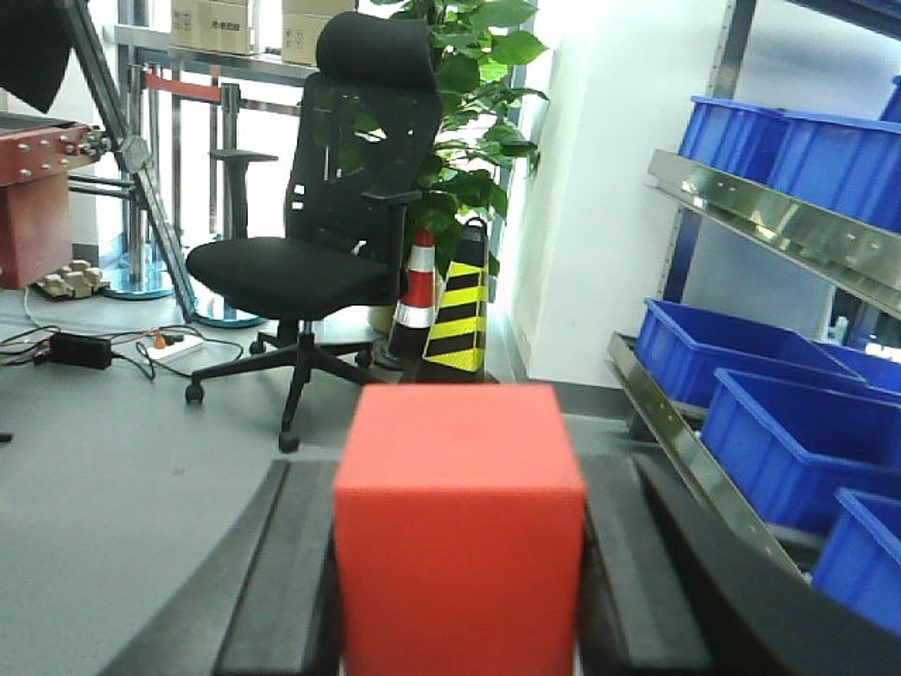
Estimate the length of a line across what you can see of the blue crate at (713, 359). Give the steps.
Real span: about 46.5 cm
Edges: (637, 342), (822, 385)
Apparent span = sqrt((822 - 637)^2 + (385 - 342)^2) = 190 px
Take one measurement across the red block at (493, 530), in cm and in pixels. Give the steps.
Real span: about 3.0 cm
Edges: (335, 530), (582, 530)
Apparent span = 582 - 335 = 247 px
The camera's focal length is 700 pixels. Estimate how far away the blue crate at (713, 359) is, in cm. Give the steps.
Depth = focal length * real span / apparent span = 700 * 46.5 / 190 = 171.3 cm
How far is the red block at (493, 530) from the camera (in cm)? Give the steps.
Depth = focal length * real span / apparent span = 700 * 3.0 / 247 = 8.5 cm
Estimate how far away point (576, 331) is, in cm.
222.2
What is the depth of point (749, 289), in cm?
217.8
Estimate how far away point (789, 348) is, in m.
1.89
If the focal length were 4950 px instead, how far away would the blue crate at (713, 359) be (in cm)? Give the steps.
Depth = focal length * real span / apparent span = 4950 * 46.5 / 190 = 1211.4 cm
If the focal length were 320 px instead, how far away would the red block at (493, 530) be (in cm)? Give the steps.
Depth = focal length * real span / apparent span = 320 * 3.0 / 247 = 3.9 cm
